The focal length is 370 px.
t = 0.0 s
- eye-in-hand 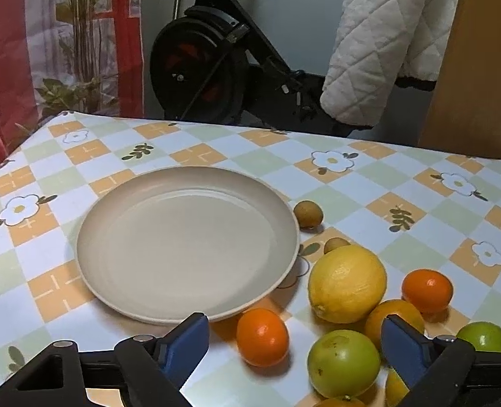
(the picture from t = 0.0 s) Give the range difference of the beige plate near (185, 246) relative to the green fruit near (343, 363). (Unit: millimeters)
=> around 123 millimetres
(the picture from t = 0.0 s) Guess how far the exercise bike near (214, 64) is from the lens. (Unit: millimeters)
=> around 1206 millimetres
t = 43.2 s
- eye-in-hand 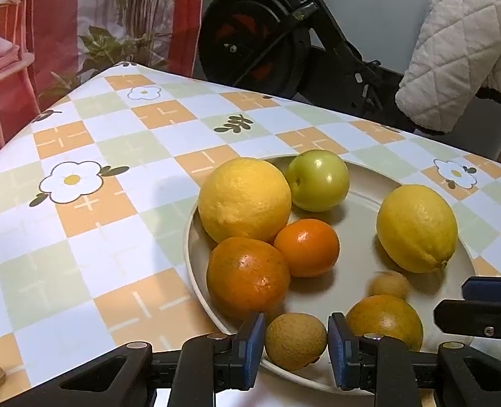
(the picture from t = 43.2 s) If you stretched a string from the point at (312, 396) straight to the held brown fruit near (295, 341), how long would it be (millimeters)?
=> around 47 millimetres
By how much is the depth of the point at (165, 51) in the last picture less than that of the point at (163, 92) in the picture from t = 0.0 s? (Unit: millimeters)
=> 482 millimetres
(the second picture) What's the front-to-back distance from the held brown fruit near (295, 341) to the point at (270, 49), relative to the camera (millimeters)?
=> around 977 millimetres
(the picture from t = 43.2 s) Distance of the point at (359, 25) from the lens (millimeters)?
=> around 1191 millimetres
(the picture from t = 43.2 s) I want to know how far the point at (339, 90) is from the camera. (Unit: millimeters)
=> around 1069 millimetres
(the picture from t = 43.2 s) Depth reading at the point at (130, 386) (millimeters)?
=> around 71 millimetres
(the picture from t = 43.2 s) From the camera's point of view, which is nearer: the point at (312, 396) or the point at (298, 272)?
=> the point at (312, 396)
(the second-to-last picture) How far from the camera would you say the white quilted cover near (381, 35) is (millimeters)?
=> around 720 millimetres
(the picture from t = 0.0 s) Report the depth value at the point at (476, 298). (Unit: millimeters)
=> around 284 millimetres
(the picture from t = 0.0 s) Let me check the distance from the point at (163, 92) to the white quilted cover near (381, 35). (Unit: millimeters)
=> around 936 millimetres
